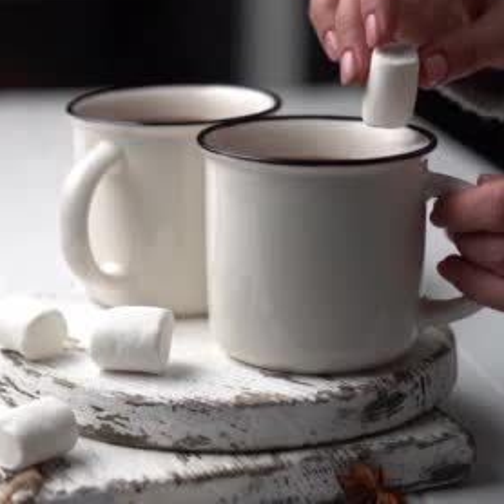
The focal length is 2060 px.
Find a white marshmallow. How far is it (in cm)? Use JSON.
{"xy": [31, 434], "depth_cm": 70.1}
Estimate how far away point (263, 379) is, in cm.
73.3
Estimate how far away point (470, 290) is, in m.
0.74
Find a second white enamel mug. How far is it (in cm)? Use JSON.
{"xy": [144, 191], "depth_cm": 79.3}
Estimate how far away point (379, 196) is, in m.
0.71
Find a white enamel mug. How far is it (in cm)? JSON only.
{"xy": [319, 240], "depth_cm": 71.5}
